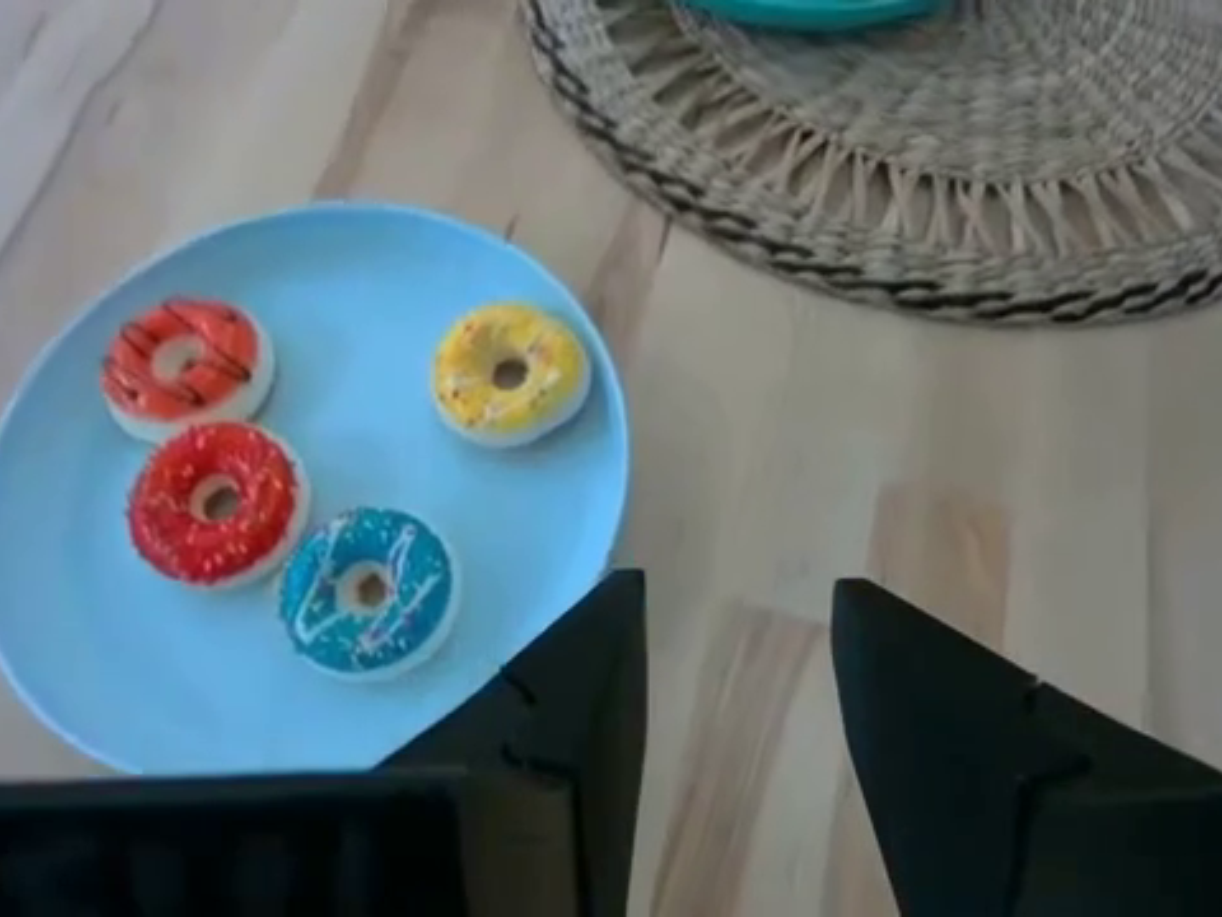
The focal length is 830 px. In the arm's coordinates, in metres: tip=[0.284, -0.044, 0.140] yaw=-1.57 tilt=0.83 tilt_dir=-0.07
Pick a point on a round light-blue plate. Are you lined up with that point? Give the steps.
Round light-blue plate: pixel (87, 640)
Spot straight below the gripper: (673, 767)
Offset right in the picture ~ -0.168 m
Offset up in the picture ~ 0.030 m
Picture right, in the arm's axes = (cos(yaw), sin(yaw)) = (cos(-1.57), sin(-1.57)) = (0.001, -1.000)
Picture up, in the arm's axes = (-sin(yaw), cos(yaw)) = (1.000, 0.001)
Move = offset right * picture right + offset up * picture up = -0.168 * (0.001, -1.000) + 0.030 * (1.000, 0.001) = (0.030, 0.168) m
Goal = tip + move = (0.284, -0.044) + (0.030, 0.168) = (0.314, 0.124) m
Distance to move = sqrt(0.030**2 + 0.168**2) = 0.171 m
Lined up (within 0.02 m)? 0.171 >= 0.02, so no
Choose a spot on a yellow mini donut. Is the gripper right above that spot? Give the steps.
Yellow mini donut: pixel (510, 373)
Spot straight below the gripper: (673, 767)
Offset right in the picture ~ -0.057 m
Offset up in the picture ~ 0.124 m
Picture right, in the arm's axes = (cos(yaw), sin(yaw)) = (cos(-1.57), sin(-1.57)) = (0.001, -1.000)
Picture up, in the arm's axes = (-sin(yaw), cos(yaw)) = (1.000, 0.001)
Move = offset right * picture right + offset up * picture up = -0.057 * (0.001, -1.000) + 0.124 * (1.000, 0.001) = (0.124, 0.057) m
Goal = tip + move = (0.284, -0.044) + (0.124, 0.057) = (0.408, 0.013) m
Distance to move = sqrt(0.124**2 + 0.057**2) = 0.136 m
Lined up (within 0.02 m)? 0.136 >= 0.02, so no
